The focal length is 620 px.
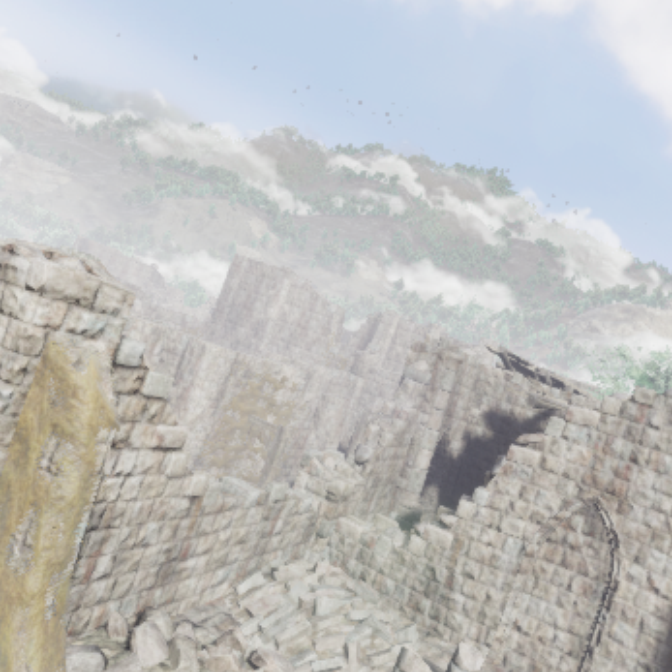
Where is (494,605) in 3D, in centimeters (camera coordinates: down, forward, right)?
(619, 1427, 373)

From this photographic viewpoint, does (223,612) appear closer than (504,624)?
Yes

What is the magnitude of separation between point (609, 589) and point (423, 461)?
792cm

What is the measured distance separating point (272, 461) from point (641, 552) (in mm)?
9806

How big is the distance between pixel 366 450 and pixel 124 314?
35.4ft

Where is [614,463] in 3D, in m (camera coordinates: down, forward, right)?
(2.95, 13.59, 6.42)

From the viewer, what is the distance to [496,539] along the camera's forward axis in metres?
14.5

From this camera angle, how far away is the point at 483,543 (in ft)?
48.0

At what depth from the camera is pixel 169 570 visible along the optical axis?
11.9m

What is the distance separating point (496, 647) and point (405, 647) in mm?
6851

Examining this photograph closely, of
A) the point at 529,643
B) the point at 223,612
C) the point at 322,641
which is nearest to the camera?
the point at 322,641

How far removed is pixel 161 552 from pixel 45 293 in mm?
5655

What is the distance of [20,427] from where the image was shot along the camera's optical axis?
26.6 ft

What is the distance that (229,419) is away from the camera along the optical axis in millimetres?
26971

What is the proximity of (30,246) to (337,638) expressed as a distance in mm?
8930

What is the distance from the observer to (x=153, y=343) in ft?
73.0

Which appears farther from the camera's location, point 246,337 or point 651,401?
point 246,337

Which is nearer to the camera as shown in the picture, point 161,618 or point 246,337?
point 161,618

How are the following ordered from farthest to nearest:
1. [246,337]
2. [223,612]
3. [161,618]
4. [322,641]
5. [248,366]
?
1. [246,337]
2. [248,366]
3. [223,612]
4. [322,641]
5. [161,618]

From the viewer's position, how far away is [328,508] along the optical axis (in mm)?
16375

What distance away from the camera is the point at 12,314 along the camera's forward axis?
8.04 m

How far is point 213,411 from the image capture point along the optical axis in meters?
25.8

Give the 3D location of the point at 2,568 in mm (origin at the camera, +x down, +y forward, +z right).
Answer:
(2611, 7848, -3676)
